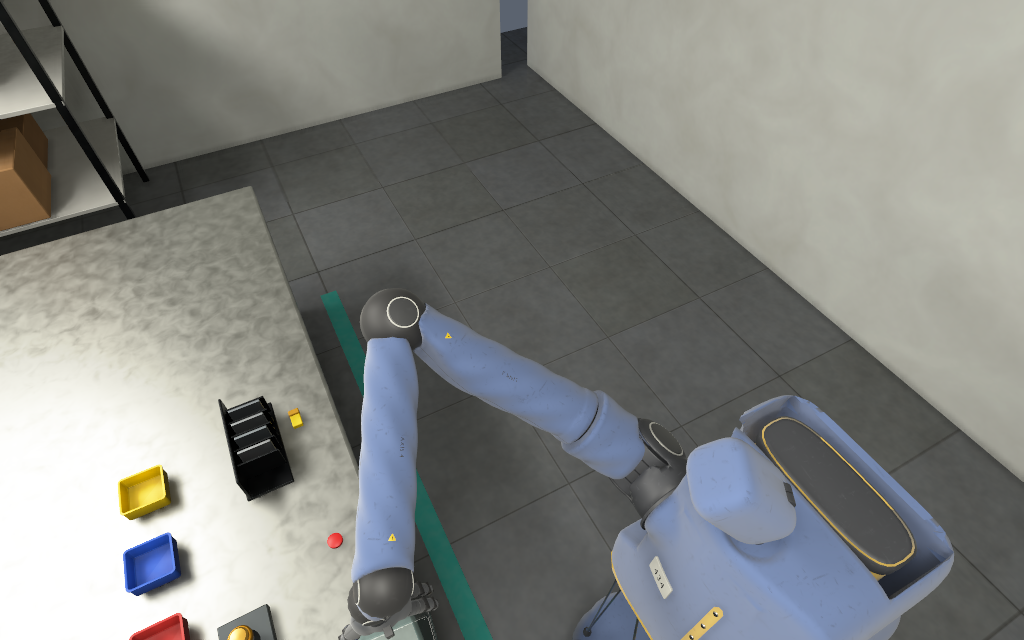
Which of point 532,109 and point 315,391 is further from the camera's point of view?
point 532,109

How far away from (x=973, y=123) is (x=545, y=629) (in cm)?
243.2

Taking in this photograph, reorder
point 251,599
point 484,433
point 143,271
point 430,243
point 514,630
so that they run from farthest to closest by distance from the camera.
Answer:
point 430,243
point 484,433
point 143,271
point 514,630
point 251,599

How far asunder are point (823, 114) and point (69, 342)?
3210mm

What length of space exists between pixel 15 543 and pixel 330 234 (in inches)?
91.74

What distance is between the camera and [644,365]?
2.89 metres

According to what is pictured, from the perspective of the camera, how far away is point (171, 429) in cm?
178.3

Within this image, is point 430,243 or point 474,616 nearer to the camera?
point 474,616

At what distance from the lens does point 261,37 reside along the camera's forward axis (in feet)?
12.69

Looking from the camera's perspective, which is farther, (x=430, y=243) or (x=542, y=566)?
(x=430, y=243)

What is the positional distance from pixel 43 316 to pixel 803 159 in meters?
3.31

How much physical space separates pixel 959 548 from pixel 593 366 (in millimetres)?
1623

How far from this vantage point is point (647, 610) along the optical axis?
3.822ft

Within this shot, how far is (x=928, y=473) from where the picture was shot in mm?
2494

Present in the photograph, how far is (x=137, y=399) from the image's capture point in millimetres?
1858

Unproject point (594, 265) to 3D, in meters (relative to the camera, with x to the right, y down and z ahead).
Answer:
(0.478, -0.316, 3.375)

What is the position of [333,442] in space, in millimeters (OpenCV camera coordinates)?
(-535, 367, 1747)

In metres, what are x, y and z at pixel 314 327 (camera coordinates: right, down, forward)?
(-1.046, 0.040, 3.086)

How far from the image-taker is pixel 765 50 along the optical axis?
2.84m

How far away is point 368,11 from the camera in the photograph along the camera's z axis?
4070 millimetres

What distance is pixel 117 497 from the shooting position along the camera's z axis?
64.53 inches

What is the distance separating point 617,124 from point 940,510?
9.809 ft

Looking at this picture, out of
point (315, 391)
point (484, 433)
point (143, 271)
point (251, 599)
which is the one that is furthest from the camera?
point (484, 433)
